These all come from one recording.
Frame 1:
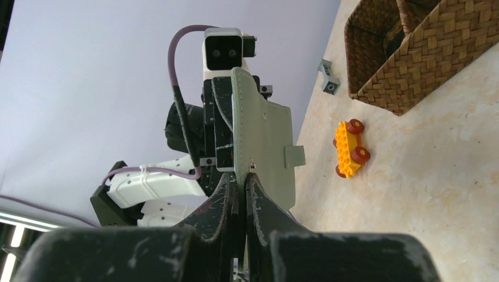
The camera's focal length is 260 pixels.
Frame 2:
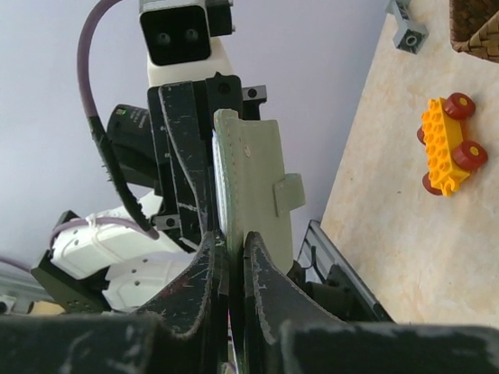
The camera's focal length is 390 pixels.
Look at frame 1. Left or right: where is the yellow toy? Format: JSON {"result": "right"}
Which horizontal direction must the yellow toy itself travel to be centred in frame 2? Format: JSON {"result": "left"}
